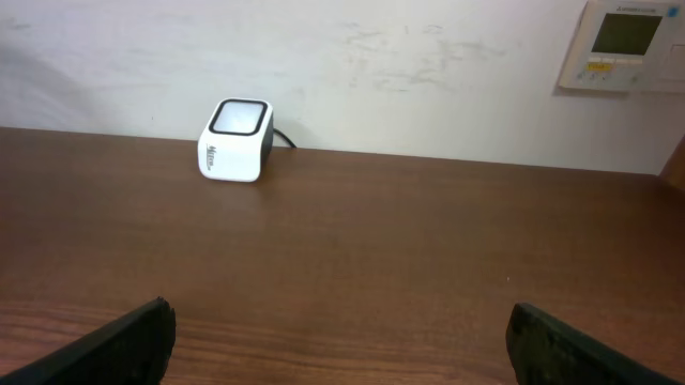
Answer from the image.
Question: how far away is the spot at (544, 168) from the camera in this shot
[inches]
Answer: The camera sees the spot at (544, 168) at a depth of 24.5in.

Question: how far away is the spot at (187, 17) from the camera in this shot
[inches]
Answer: The camera sees the spot at (187, 17) at a depth of 21.4in.

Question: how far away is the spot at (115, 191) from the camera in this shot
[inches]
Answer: The camera sees the spot at (115, 191) at a depth of 18.2in.

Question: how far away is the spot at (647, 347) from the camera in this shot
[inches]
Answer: The camera sees the spot at (647, 347) at a depth of 11.7in.

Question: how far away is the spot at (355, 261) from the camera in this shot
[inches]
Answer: The camera sees the spot at (355, 261) at a depth of 14.6in.

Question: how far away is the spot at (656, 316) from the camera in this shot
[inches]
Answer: The camera sees the spot at (656, 316) at a depth of 13.0in.

